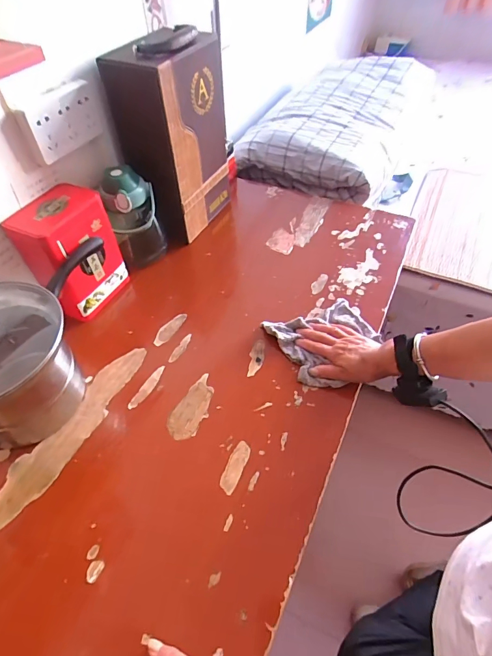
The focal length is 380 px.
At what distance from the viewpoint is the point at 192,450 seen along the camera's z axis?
22.14 inches

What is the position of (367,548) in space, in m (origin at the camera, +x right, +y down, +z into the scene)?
(0.381, 0.692, 1.207)

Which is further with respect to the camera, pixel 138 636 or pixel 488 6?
pixel 488 6

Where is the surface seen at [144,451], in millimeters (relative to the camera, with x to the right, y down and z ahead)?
(-148, 181, 560)

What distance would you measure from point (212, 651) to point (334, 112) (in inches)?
45.68

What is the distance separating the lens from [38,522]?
0.508m

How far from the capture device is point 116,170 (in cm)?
68.9

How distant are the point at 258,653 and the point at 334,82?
131.6 cm

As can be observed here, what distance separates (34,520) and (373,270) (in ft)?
2.325

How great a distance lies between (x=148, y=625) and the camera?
0.433 m

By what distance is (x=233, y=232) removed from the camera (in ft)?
2.953

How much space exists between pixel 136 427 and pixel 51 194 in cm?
41.5

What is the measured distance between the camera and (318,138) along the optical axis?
0.979 meters

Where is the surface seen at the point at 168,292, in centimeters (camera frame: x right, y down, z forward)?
(-15.3, -7.1, 76.3)

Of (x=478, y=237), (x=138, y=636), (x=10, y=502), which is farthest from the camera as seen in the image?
(x=478, y=237)

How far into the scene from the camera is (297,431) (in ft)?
1.885

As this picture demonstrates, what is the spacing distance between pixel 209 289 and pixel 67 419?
1.119 feet

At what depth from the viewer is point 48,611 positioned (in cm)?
44.7

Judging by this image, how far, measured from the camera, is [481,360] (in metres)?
0.433

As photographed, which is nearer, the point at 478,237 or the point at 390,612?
the point at 390,612

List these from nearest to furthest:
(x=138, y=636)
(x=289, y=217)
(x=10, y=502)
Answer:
(x=138, y=636)
(x=10, y=502)
(x=289, y=217)

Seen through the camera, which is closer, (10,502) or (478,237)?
(10,502)

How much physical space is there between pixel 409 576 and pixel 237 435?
80.5cm
